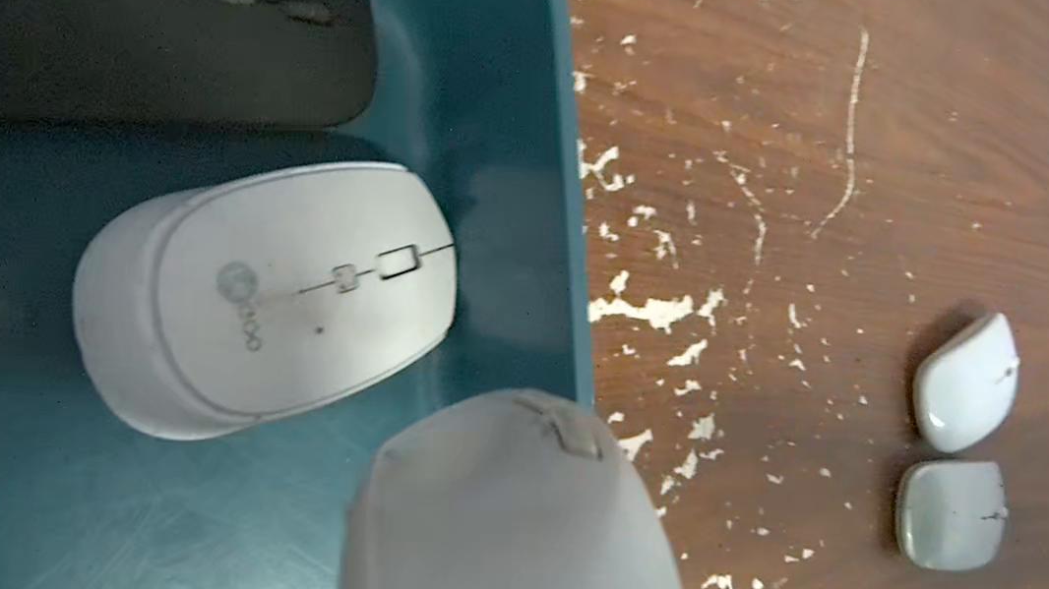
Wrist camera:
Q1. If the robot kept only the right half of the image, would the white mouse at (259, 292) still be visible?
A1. no

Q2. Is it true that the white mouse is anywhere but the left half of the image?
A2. no

